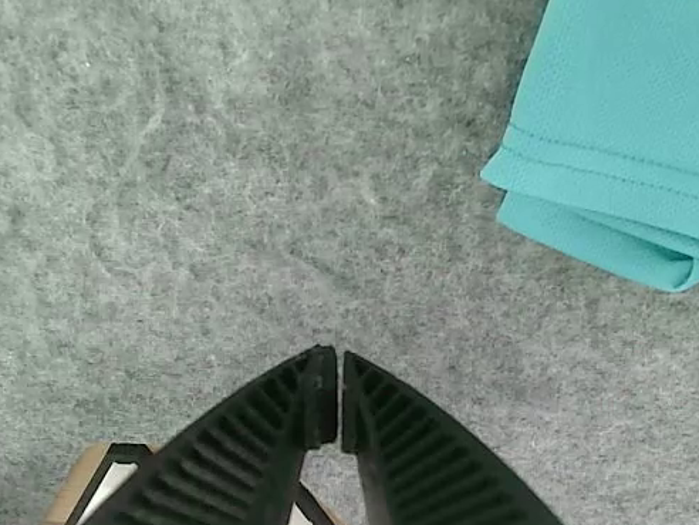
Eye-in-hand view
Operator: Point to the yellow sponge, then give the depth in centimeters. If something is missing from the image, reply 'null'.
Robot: null
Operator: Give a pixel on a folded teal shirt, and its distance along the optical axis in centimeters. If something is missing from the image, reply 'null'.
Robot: column 682, row 107, 16.8 cm
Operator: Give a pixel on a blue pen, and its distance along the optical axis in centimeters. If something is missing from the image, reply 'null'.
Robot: null
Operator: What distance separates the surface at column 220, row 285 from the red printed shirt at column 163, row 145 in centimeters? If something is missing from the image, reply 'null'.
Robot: null
